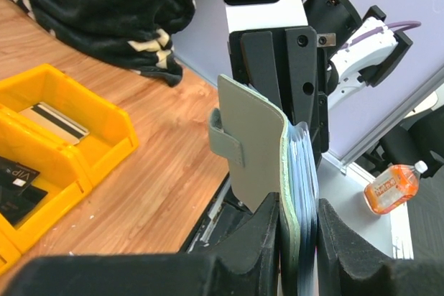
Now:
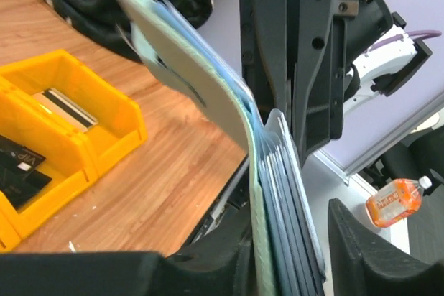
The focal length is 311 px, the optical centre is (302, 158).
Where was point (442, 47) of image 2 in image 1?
[429, 28]
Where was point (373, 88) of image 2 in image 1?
[359, 79]
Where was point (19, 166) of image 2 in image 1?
[14, 182]
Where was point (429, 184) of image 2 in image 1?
[425, 168]
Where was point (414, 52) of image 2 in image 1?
[395, 43]
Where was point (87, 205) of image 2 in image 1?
[84, 214]
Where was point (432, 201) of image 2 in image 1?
[436, 182]
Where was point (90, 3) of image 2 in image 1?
[72, 14]
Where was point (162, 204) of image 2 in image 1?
[159, 208]
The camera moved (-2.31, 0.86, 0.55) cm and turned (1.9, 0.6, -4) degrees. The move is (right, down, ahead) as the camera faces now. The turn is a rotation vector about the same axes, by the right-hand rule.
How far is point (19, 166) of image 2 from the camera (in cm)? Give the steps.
In image 1: (14, 182)
Lens distortion: too large to triangulate
Estimated depth ≈ 40.8 cm
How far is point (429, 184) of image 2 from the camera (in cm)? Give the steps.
In image 1: (425, 168)
Lens distortion: small
Without the rotation = (425, 168) rotated by (-1.9, -0.6, 4) degrees = (420, 187)
Disparity in x = 420 - 429 = -9 px, too small to triangulate
Estimated depth ≈ 85.5 cm
